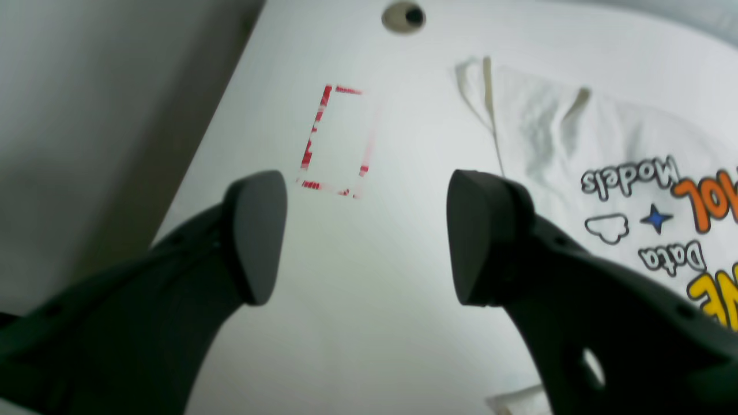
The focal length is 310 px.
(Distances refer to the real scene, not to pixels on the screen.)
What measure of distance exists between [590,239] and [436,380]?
0.739ft

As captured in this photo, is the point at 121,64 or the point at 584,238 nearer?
the point at 584,238

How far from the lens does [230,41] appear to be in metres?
0.641

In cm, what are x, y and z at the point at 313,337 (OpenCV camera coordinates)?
(-6.3, 13.0, 32.2)

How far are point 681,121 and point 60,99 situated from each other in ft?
2.729

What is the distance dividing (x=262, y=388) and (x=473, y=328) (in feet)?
0.713

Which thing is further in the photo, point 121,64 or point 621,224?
point 121,64

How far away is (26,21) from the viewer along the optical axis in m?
0.383

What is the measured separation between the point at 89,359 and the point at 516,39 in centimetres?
55.6

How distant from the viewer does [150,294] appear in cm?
6.2

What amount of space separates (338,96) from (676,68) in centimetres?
46.5

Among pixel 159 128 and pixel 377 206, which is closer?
pixel 377 206

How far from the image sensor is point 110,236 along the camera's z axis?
0.508 metres

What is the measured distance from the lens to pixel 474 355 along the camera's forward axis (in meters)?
0.307

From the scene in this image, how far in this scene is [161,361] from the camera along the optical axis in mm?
65

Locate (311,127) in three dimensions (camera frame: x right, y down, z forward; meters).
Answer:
(-0.086, -0.112, 0.418)

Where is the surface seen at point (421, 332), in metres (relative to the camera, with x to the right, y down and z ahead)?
(0.047, 0.123, 0.318)

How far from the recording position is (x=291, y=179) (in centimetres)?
39.1

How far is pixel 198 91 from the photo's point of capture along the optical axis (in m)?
0.612

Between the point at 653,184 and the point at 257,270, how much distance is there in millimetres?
447

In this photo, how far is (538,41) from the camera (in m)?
0.455
